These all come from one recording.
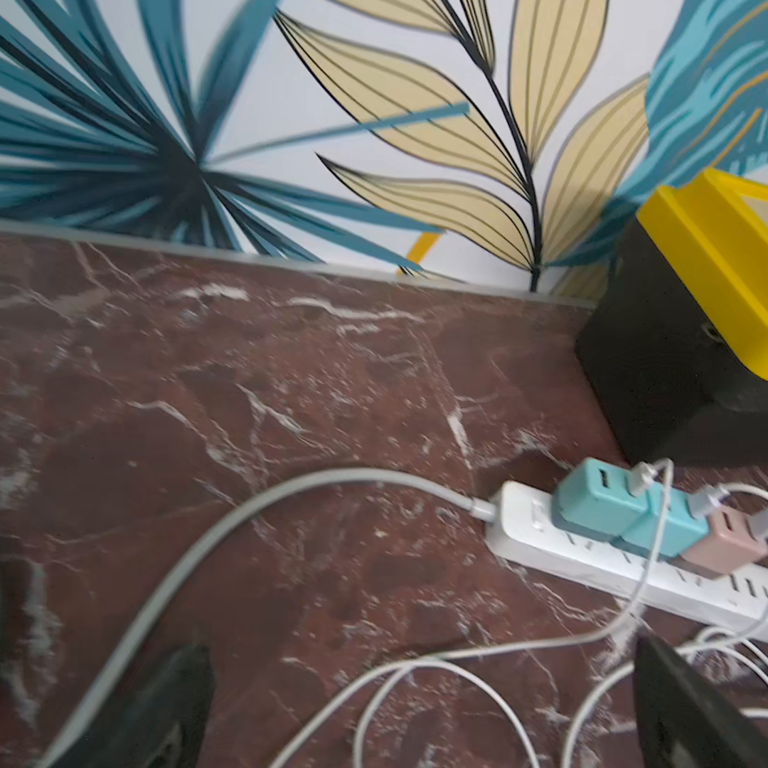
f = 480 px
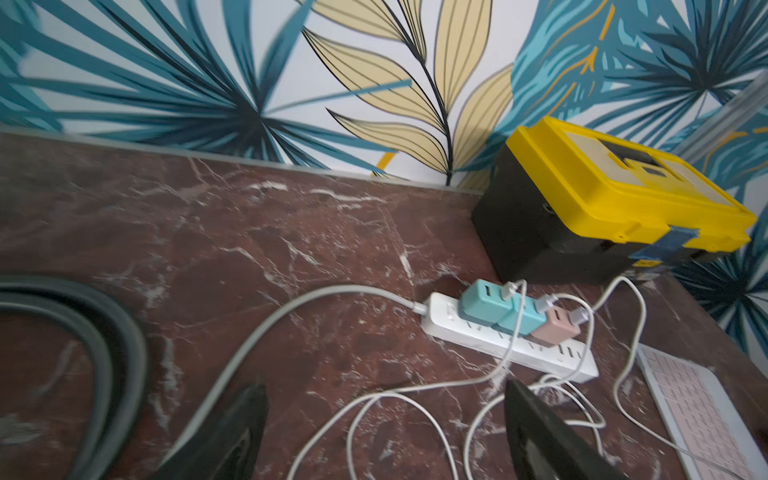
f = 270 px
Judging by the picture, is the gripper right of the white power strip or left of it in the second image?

left

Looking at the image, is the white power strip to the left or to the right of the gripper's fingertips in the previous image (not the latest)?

right

